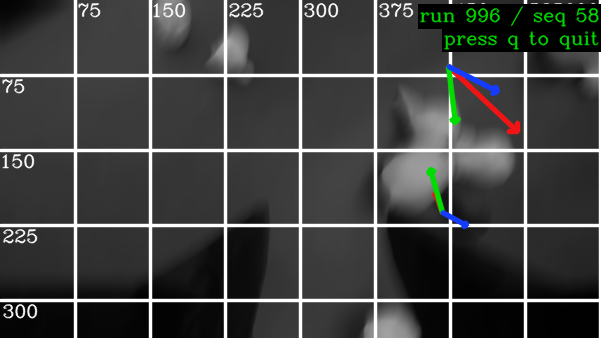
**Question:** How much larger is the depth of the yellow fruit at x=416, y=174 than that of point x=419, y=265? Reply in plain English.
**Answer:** Taking point x=419, y=265 as the reference, the yellow fruit at x=416, y=174 is farther away by 0.155 m.

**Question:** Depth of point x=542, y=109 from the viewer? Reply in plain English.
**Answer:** The range from the camera to point x=542, y=109 is 0.348 m.

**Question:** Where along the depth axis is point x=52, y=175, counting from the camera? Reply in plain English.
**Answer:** Point x=52, y=175 lies at roughly 0.228 m from the camera.

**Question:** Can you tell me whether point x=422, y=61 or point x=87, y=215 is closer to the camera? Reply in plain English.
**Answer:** When point x=422, y=61 and point x=87, y=215 are compared by distance to the camera, the closer is point x=87, y=215.

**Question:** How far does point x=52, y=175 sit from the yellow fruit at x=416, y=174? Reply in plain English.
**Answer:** Going straight from the yellow fruit at x=416, y=174 to point x=52, y=175 covers 0.279 m.

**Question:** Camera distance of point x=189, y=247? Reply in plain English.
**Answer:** Along the camera's viewing axis, point x=189, y=247 is 0.233 m out.

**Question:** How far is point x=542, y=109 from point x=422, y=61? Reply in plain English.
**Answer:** Taking depth into account, point x=542, y=109 and point x=422, y=61 are 0.155 m apart.

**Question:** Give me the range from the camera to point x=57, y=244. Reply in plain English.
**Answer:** From where the picture was taken, point x=57, y=244 is about 0.216 m away.

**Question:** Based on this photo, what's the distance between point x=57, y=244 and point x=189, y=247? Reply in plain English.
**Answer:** The distance of point x=57, y=244 from point x=189, y=247 is about 0.091 m.

